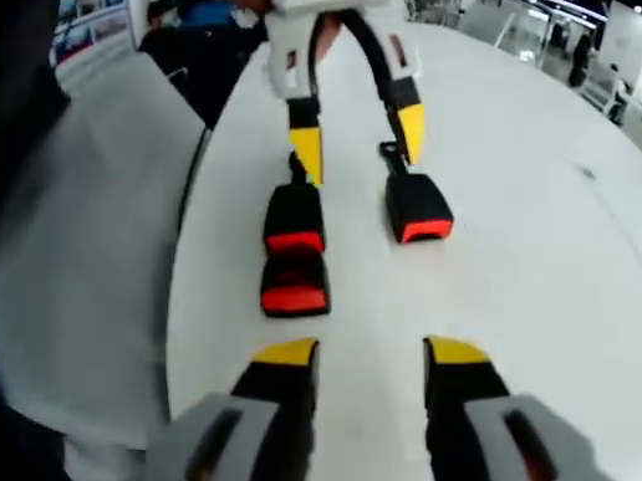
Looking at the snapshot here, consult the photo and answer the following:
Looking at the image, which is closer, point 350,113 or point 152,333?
point 152,333

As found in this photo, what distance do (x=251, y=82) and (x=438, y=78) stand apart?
0.430m

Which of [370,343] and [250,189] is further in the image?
[250,189]

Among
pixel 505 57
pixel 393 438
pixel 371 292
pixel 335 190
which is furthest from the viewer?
pixel 505 57

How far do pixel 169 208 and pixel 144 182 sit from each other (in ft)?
0.162

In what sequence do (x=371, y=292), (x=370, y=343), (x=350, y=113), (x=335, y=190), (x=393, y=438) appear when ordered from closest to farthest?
(x=393, y=438)
(x=370, y=343)
(x=371, y=292)
(x=335, y=190)
(x=350, y=113)

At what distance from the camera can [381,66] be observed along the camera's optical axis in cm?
14.7

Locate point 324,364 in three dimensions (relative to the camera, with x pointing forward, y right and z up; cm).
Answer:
(17.3, 0.0, -8.9)

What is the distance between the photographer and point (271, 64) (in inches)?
5.61

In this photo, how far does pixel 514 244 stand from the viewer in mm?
212

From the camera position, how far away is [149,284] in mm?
226

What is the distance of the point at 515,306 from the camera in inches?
6.94

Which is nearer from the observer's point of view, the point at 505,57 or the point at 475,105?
the point at 475,105

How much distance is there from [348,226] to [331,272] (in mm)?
50

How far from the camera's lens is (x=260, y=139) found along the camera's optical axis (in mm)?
349

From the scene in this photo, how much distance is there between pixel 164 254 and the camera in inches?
10.26

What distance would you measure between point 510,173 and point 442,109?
17.6cm

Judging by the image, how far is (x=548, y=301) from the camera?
0.563 ft

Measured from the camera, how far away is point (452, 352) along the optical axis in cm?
8.7

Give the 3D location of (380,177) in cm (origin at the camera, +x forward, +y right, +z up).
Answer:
(28.1, 6.5, 7.0)

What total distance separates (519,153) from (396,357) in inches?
13.82

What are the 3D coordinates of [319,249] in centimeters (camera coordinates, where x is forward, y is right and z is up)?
(21.2, -0.2, -0.7)

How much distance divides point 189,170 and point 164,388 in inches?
11.00
